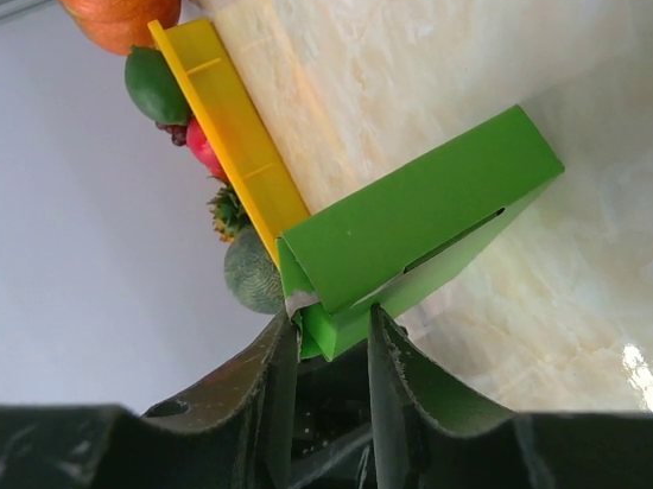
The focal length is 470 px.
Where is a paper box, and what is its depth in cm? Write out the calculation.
Location: (401, 236)
Edges: (287, 308), (546, 142)
Apparent size = √((546 − 287)² + (308 − 142)²) = 308 px
Real size ≈ 8.8 cm
Distance = focal length × real size / apparent size = 470 × 8.8 / 308 = 13.4 cm
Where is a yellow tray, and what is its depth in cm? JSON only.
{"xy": [201, 64], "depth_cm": 49.2}
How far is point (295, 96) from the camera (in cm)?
35.2
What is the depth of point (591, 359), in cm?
16.9
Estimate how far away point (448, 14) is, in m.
0.146
